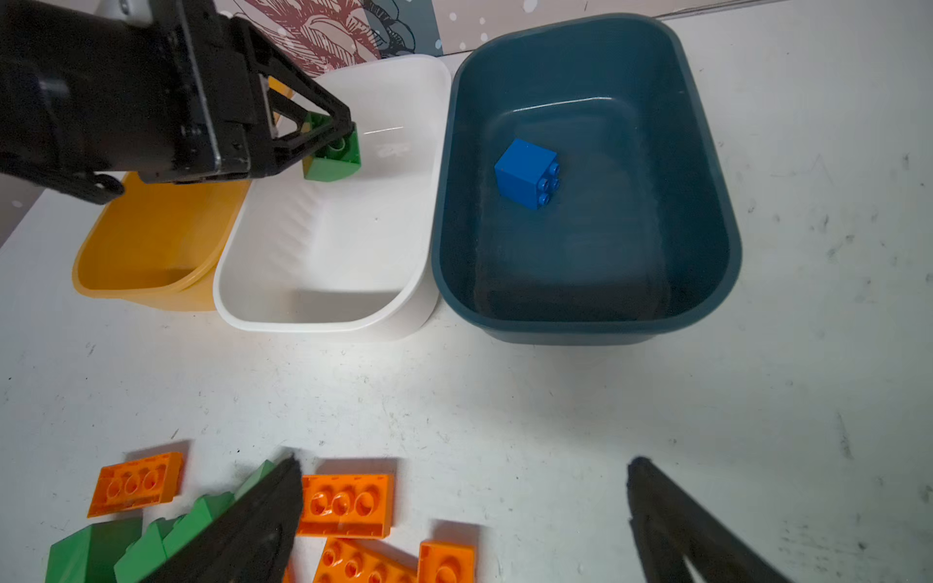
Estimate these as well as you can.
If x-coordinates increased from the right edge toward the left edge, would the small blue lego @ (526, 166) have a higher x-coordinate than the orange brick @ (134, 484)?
No.
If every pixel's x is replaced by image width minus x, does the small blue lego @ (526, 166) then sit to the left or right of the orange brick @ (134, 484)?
Left.
